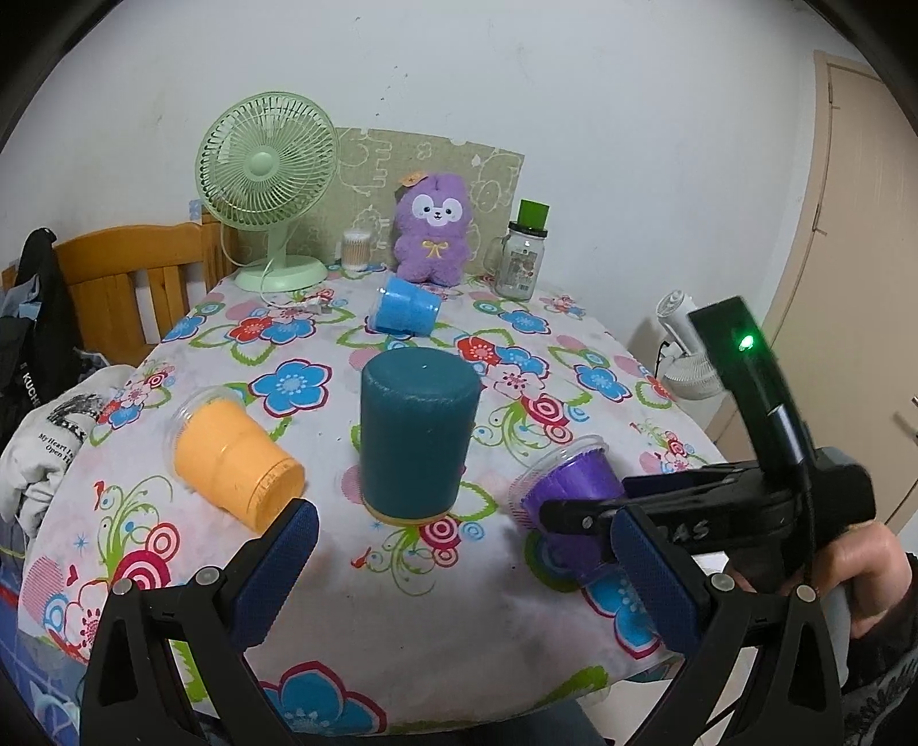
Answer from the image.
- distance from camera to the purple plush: 56.0 cm
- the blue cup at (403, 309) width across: 7.7 cm
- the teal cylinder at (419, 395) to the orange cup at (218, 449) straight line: 12.4 cm
